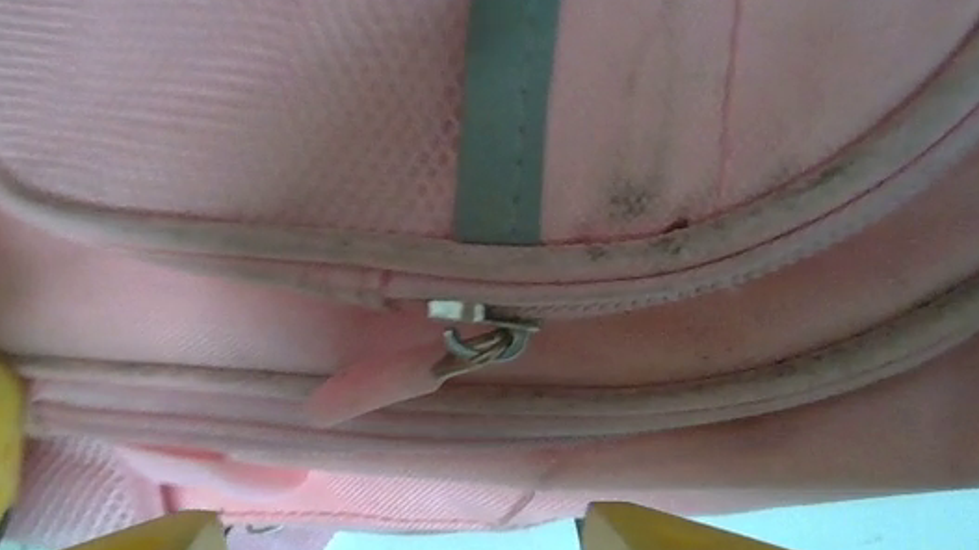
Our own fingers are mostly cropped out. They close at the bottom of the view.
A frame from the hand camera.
Say how far the tool tip is from the small metal zipper slider at pixel 372,385. Use metres.
0.028m
Are the gripper and the bag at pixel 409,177 aligned to within 0.021m? (yes/no)
no
How far past the fingertips, in the pointing direction, is the bag in metres?
0.026m
